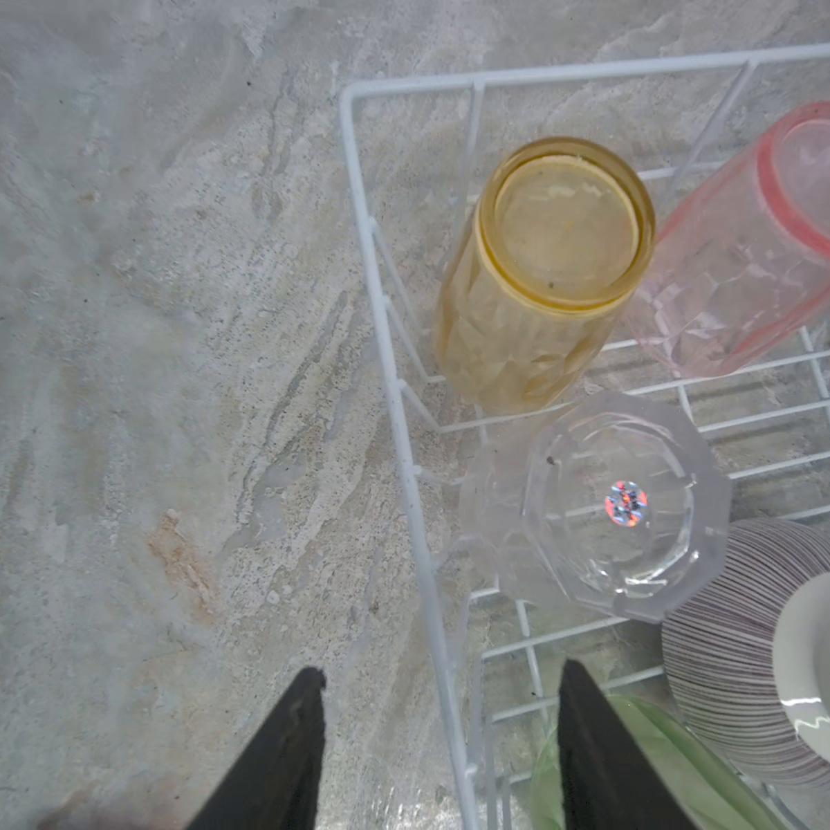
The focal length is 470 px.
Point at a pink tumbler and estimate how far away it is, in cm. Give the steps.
Pixel: (813, 205)
Opposite edges: (715, 174), (824, 307)
Size in pixels = sqrt((824 - 715)**2 + (307 - 174)**2) = 172 px
Actual size ~ 6.7 cm
Distance from the camera = focal length * actual size / size in pixels = 470 * 6.7 / 172 = 18.3 cm
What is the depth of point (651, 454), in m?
0.149
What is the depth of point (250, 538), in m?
0.239
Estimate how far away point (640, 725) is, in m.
0.191
